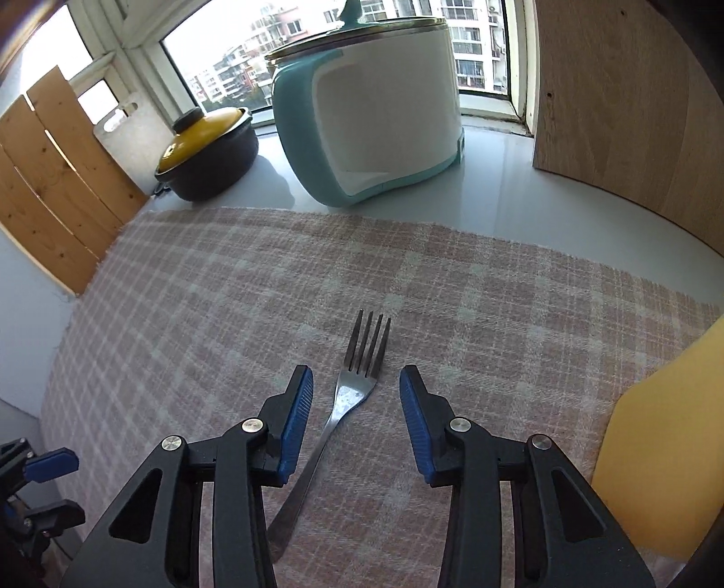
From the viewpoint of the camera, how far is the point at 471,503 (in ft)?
0.154

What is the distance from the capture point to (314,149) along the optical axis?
162mm

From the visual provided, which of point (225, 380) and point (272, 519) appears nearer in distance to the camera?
point (272, 519)

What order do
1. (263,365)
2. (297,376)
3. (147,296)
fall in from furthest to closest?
(147,296) → (263,365) → (297,376)

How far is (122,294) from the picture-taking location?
290 mm

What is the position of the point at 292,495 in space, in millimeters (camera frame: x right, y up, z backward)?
(-39, -117, -134)

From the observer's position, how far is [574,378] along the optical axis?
12.5 centimetres

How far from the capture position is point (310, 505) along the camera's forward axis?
0.129 meters

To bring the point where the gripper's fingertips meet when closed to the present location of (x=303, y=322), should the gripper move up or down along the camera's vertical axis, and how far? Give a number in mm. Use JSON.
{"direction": "up", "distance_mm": 22}

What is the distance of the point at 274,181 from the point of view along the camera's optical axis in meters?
0.308

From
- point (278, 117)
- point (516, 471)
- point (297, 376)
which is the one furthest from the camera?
point (278, 117)

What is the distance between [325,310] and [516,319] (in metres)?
0.129

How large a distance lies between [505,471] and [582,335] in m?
0.129

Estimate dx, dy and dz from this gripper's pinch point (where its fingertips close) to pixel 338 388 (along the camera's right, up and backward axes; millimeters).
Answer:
(-12, -16, -33)

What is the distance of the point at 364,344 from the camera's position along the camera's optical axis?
0.170 m

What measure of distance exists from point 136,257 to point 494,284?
46.3cm

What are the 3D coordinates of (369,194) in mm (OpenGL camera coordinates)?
(11, 93, -230)

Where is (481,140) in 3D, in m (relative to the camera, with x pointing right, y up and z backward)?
(0.145, 0.187, -0.263)

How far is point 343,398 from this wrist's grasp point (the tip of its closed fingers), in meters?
0.036

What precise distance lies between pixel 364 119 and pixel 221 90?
1.629 feet

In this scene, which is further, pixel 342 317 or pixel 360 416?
pixel 342 317

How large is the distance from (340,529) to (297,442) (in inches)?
3.53

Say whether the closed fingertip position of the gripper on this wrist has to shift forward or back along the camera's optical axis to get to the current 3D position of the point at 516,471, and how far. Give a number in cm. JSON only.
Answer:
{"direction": "back", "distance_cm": 6.8}

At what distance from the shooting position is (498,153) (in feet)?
0.803

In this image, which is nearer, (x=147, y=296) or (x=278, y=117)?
(x=278, y=117)

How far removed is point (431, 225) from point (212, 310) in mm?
198

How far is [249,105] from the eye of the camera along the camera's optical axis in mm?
442
